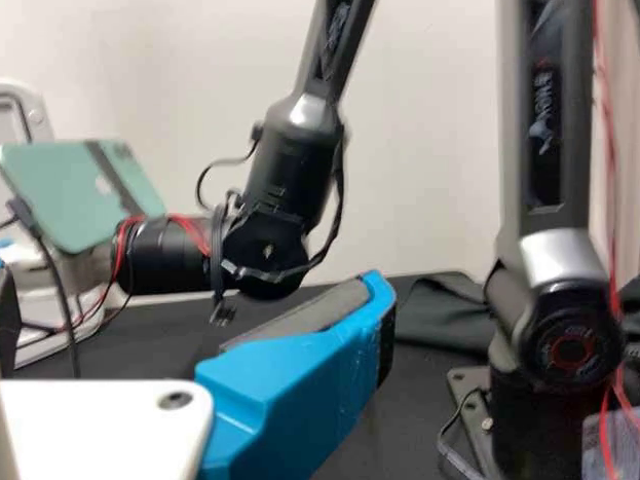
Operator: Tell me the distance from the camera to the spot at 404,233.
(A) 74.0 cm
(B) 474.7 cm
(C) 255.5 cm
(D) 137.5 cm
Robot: A
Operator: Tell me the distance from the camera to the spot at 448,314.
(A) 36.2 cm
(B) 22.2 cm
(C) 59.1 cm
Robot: C
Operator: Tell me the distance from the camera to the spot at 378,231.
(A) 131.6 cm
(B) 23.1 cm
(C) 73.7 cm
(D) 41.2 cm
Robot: C
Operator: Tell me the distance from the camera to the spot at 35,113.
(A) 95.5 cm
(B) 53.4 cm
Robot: B
